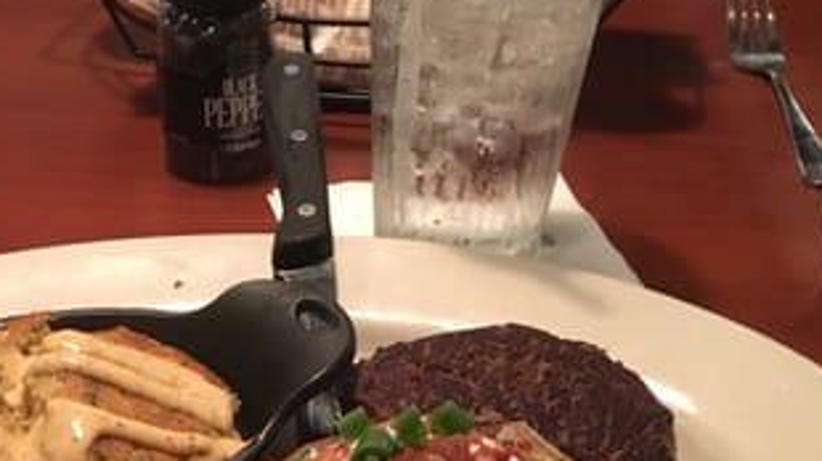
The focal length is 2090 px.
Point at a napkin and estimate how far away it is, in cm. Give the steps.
Position in the image: (558, 229)
Endpoints: (271, 194), (629, 266)
Size in the image = √((629 − 271)² + (266 − 194)²) = 365 px
Real size ≈ 12.3 cm
Depth = focal length × real size / size in the image = 2090 × 12.3 / 365 = 70.4 cm
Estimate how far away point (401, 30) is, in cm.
66.3
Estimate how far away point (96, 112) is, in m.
0.828
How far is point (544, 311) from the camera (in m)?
0.620
